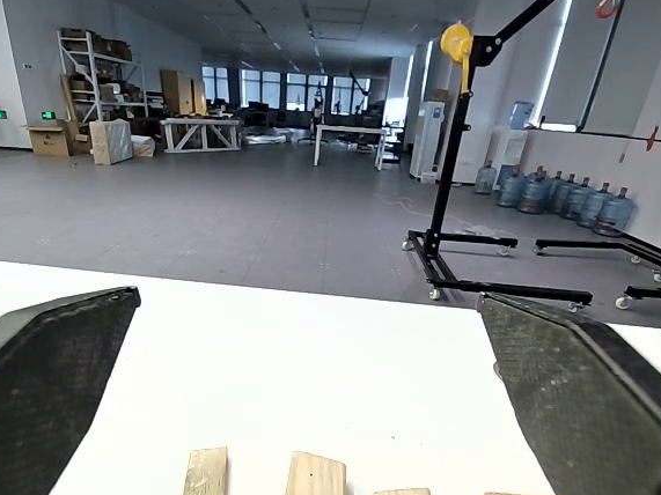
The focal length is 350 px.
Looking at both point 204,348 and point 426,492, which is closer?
point 426,492

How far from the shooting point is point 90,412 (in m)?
0.073

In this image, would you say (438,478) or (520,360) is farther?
(438,478)

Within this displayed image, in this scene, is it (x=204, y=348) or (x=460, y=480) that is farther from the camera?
(x=204, y=348)

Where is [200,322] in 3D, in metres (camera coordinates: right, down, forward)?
(-0.147, 0.085, 0.389)

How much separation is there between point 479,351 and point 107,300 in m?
0.390

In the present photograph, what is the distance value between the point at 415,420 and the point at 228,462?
15.2 cm

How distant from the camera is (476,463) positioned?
25.6cm

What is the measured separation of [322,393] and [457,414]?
11.8 centimetres

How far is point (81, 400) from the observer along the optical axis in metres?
0.070

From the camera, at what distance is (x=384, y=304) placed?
0.461 meters

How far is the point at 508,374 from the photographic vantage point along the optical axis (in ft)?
0.266

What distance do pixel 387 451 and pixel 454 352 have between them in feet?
0.522

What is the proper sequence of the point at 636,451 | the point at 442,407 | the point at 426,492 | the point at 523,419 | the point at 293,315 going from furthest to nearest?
the point at 293,315, the point at 442,407, the point at 426,492, the point at 523,419, the point at 636,451

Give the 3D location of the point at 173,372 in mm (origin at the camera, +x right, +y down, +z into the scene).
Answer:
(-145, 116, 312)

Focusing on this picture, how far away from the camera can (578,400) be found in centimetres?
6.2

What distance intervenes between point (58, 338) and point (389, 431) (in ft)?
0.874

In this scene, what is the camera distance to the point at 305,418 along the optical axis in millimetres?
279

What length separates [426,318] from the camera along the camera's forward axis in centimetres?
43.9

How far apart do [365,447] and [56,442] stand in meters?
0.241

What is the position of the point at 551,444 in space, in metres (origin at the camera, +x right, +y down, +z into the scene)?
(0.043, 0.038, 0.068)

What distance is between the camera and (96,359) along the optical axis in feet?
0.243

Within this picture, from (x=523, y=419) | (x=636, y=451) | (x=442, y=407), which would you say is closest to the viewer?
(x=636, y=451)
